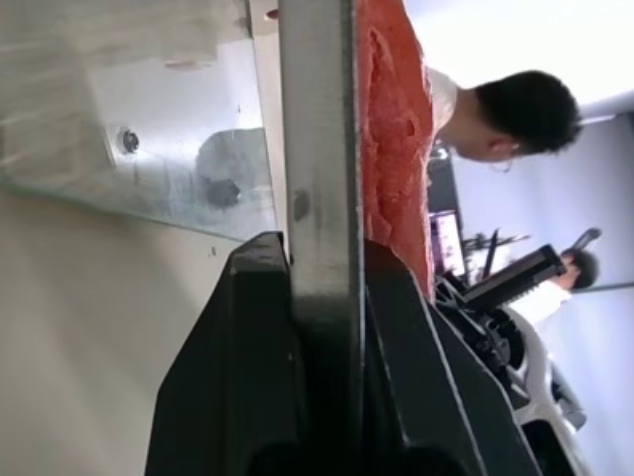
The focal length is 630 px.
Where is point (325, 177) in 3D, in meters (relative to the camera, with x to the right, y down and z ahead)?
(0.001, -0.006, 0.066)

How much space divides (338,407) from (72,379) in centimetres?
12.1

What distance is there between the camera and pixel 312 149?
66mm

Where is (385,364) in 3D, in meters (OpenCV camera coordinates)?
(0.007, 0.013, 0.064)

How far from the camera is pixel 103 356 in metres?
0.18

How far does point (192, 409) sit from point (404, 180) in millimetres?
65

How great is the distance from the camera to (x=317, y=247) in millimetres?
66

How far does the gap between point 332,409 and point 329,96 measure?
0.105 ft

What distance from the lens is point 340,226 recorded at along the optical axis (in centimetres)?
6.5

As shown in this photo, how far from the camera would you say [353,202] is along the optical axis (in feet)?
0.21

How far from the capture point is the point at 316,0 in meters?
0.07

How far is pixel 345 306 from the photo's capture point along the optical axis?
6.5 centimetres

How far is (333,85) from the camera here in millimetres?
66

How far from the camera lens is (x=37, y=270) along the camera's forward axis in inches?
6.06

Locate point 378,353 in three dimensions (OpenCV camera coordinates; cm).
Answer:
(0.6, 1.2, 6.6)

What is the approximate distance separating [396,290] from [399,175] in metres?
0.04
